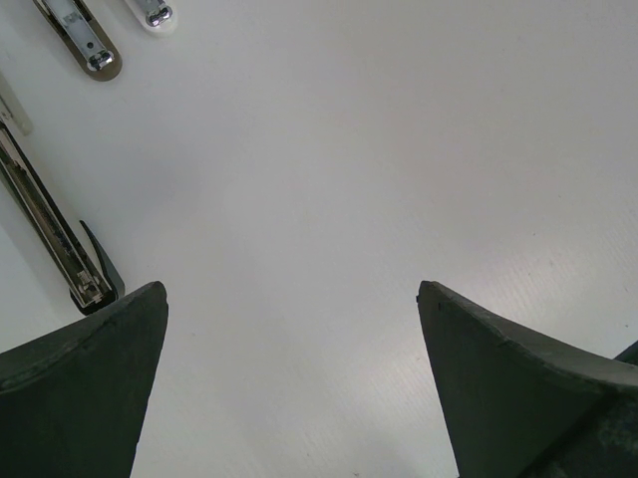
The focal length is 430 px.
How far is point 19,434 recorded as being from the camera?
6.8 cm

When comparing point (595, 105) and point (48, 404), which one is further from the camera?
point (595, 105)

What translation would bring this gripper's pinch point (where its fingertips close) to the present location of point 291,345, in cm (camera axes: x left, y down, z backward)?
(1.1, 6.0, -16.8)

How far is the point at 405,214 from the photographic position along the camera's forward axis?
13.06 inches

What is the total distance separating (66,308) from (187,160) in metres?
0.135

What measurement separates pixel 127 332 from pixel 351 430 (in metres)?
0.253

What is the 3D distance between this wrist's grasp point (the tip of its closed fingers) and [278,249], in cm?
16.9

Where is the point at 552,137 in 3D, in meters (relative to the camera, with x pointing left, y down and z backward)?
(-0.186, -0.081, -0.351)

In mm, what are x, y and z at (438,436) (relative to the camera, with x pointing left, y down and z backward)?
(-91, 152, -331)

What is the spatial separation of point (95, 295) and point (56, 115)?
13.4 centimetres

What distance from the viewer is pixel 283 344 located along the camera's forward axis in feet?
1.036

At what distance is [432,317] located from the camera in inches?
5.44

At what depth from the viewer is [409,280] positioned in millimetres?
331

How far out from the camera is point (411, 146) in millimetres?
334

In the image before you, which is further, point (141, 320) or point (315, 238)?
point (315, 238)

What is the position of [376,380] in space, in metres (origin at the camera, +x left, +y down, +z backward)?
(-0.043, 0.107, -0.325)

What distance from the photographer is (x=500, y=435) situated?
92 mm

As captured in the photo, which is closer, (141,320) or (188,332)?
(141,320)

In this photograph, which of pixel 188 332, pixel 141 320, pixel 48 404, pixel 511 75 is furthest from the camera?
pixel 511 75

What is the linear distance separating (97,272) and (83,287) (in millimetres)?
13

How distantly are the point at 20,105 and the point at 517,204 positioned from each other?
0.377 meters

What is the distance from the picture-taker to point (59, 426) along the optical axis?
7.9 centimetres

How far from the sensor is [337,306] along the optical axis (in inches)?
12.69

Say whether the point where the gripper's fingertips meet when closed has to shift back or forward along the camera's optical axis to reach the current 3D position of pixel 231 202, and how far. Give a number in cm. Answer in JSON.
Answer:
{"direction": "forward", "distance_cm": 16.4}

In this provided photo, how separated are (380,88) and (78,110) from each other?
0.728 feet

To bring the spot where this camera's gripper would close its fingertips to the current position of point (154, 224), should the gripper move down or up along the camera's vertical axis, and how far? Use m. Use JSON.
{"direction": "up", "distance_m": 0.029}

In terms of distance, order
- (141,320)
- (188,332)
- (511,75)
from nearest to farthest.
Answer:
(141,320) < (188,332) < (511,75)
